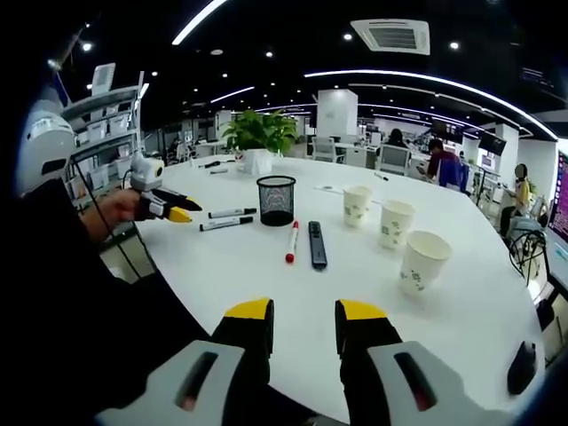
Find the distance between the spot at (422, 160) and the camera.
Approximately 2499 millimeters.
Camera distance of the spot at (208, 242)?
Approximately 355 millimeters.
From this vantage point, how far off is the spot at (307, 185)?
Approximately 731 millimeters.
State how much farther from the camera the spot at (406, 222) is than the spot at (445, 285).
Approximately 74 millimeters.
